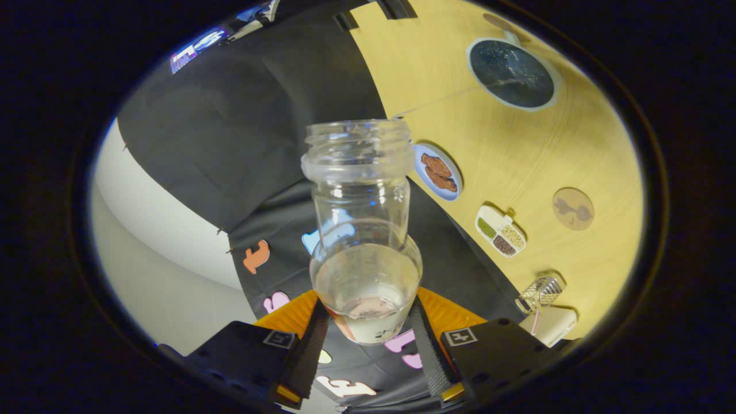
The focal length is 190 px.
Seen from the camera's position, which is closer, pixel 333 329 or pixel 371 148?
pixel 371 148

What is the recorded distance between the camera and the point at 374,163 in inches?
2.53

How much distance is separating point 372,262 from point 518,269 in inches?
20.53

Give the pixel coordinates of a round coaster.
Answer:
[572, 209]

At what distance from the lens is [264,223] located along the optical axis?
1074 millimetres

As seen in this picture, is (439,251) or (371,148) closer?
(371,148)

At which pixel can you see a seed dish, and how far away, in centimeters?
(500, 231), 37.6 centimeters

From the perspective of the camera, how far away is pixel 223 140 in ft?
1.95

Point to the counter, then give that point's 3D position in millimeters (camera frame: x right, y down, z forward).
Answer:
[517, 155], at (230, -108, 222)

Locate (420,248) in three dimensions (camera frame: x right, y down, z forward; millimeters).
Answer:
(191, 162, 745)

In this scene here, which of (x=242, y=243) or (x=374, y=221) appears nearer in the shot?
(x=374, y=221)

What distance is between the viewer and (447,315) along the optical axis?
0.301ft

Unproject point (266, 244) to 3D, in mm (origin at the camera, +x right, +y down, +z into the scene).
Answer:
(-672, 215, 1031)

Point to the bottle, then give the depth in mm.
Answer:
(362, 230), 78 mm

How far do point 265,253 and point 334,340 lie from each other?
0.71 m

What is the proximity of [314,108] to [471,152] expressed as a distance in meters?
0.69

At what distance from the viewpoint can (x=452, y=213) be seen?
23.73 inches

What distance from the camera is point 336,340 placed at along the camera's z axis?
2.212 feet

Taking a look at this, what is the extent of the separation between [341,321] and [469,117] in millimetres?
375

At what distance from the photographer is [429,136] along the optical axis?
429 mm

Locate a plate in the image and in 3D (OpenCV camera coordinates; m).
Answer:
(437, 172), at (0.178, -0.134, 0.493)

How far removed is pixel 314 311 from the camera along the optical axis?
0.328 feet
